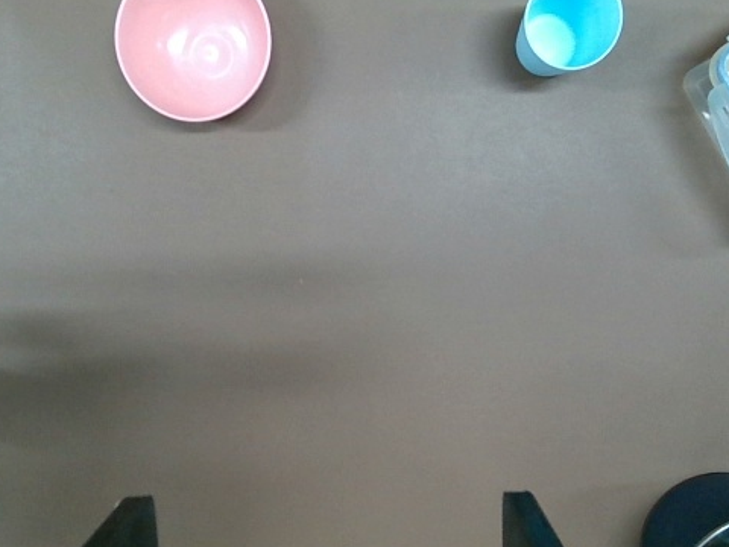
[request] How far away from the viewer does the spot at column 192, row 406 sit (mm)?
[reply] 600 millimetres.
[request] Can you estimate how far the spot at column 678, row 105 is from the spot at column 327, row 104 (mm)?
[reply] 325 millimetres.
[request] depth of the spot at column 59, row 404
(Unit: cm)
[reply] 60.6 centimetres.
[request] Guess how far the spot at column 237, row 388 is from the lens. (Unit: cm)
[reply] 59.5 centimetres.
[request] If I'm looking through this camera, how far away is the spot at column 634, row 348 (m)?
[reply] 0.571 metres.
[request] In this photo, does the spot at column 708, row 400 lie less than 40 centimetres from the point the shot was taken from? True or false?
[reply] False.
